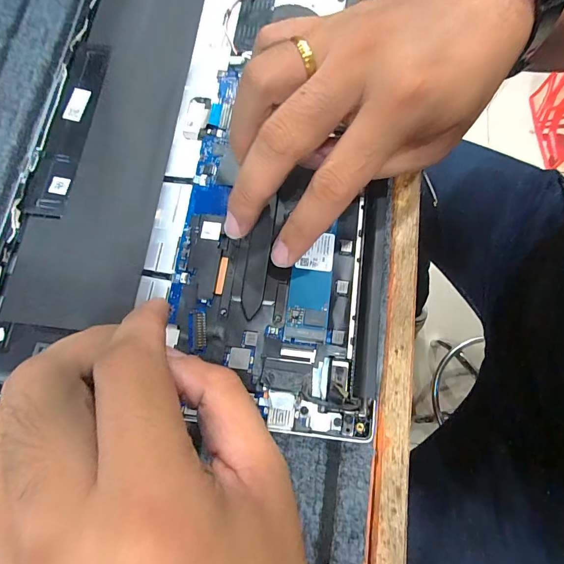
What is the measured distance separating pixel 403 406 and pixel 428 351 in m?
0.82

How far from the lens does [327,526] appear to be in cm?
17.1

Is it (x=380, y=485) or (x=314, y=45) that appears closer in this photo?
(x=314, y=45)

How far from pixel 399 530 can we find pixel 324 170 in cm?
17.9

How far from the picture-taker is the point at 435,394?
32.26 inches

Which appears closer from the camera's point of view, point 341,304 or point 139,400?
point 139,400

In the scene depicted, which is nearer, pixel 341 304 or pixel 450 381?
pixel 341 304

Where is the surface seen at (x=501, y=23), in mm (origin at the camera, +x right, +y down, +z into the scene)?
(99, -115, 160)

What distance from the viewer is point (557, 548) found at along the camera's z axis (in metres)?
0.34

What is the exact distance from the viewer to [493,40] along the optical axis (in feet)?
0.52

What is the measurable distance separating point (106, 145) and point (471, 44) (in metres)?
0.20

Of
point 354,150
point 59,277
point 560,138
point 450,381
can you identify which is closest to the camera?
point 354,150

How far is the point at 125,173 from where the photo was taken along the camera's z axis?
8.83 inches

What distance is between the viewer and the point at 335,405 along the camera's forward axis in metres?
0.17

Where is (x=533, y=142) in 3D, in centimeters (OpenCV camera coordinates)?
(83.2, -45.4, 115.9)

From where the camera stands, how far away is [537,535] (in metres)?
0.34

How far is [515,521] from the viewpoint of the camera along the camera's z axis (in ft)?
1.13

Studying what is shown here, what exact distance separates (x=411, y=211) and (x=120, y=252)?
17.5 centimetres

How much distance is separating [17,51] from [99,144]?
110 mm

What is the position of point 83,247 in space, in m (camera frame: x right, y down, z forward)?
(-0.111, -0.019, 0.210)

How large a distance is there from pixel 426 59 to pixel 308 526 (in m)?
0.21

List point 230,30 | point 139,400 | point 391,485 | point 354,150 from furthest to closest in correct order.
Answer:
point 230,30 → point 391,485 → point 354,150 → point 139,400

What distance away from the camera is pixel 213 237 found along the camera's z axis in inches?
7.90
